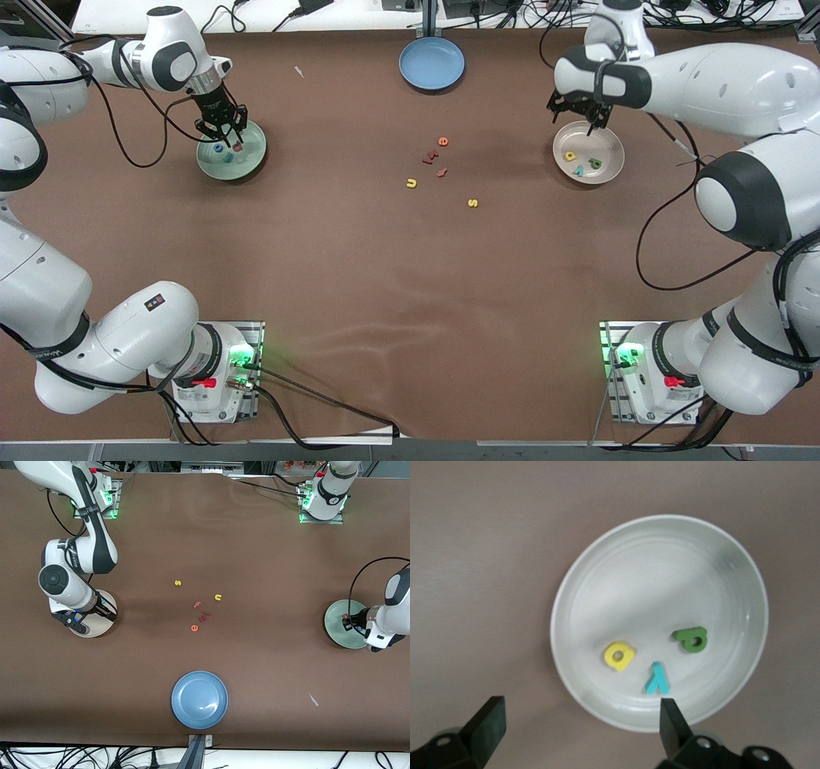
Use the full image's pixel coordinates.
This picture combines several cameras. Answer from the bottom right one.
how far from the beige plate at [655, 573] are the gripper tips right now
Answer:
13.6 cm
